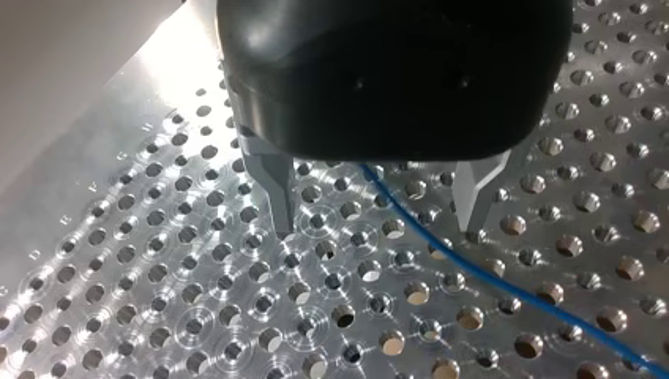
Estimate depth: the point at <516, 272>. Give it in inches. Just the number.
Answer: 6.8
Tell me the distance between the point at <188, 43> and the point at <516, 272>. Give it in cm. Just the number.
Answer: 21.9
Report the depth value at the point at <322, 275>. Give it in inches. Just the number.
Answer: 7.4
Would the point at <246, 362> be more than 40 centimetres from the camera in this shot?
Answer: No
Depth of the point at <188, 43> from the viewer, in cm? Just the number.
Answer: 27.9
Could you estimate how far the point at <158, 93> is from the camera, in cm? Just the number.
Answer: 26.2
